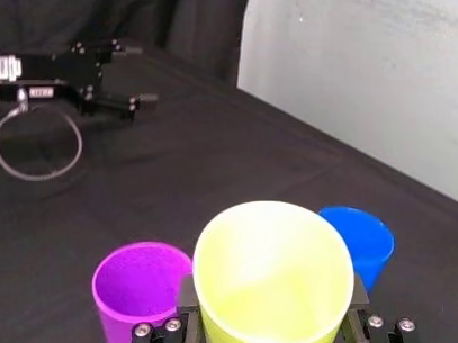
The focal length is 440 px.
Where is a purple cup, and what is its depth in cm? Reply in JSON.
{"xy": [136, 280], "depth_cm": 30.6}
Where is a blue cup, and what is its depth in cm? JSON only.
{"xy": [368, 238], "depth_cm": 35.4}
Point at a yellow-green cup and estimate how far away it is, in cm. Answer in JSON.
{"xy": [274, 277], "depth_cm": 18.6}
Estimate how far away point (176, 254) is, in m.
0.297
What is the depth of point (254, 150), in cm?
58.7
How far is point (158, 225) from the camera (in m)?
0.441
